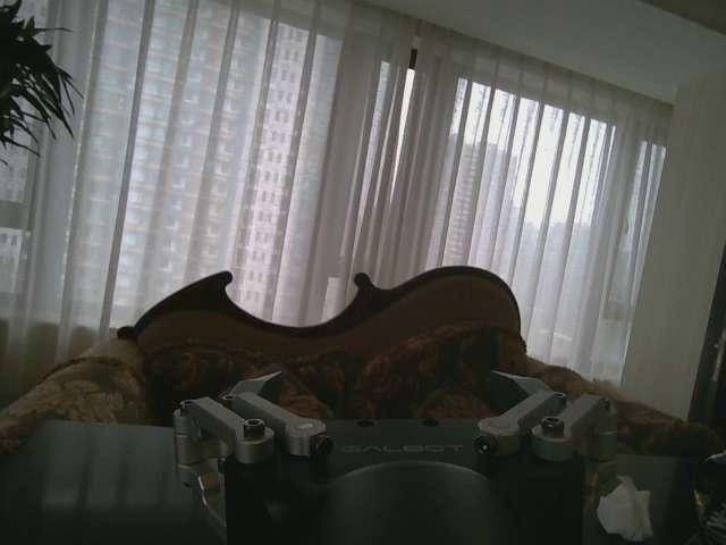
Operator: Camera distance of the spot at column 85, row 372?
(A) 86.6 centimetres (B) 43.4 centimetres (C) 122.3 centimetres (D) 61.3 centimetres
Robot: C
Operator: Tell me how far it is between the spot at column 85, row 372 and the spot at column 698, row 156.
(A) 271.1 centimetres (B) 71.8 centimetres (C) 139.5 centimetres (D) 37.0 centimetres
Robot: A
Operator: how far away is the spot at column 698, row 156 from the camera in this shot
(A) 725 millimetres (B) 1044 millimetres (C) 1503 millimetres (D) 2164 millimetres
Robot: D
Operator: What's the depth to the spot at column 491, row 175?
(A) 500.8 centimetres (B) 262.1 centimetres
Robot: B
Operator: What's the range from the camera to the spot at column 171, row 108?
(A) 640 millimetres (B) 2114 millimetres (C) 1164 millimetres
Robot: B
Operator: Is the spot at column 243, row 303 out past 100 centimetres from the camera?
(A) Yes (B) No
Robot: A
